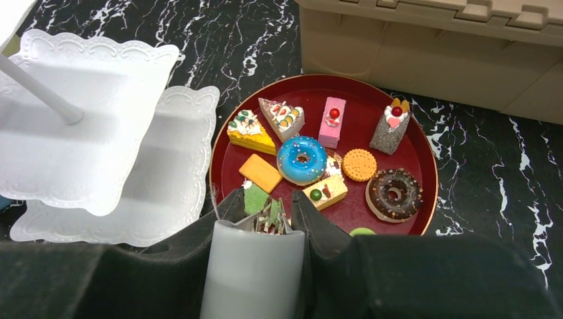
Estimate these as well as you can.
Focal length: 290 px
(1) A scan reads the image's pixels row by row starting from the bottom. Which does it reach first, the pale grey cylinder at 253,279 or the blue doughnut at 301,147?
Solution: the pale grey cylinder
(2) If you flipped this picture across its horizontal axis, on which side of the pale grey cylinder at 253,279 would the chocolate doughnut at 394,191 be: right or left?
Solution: right
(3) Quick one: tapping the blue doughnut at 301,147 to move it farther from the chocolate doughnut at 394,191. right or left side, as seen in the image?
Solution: right
